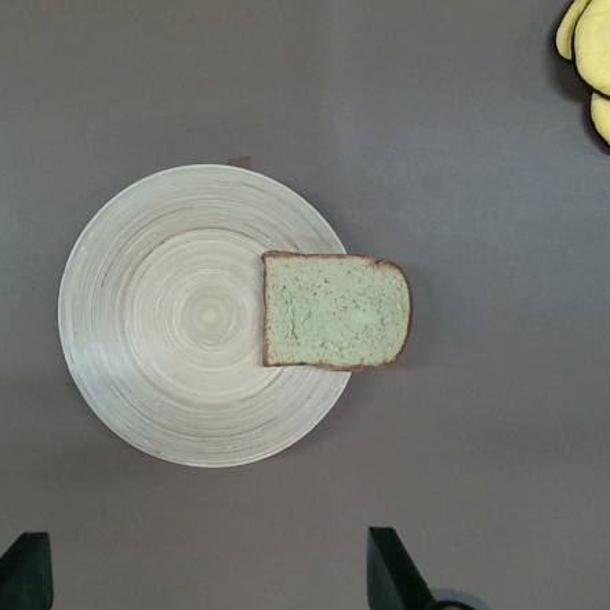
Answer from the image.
- Rotate the picture 90 degrees clockwise: which edge, bottom or top, is the plate seen at <160, 304> now closer to?
= top
- If the robot shifts sideways to the camera's right, does it go away from or toward the plate seen at <160, 304>?
= away from
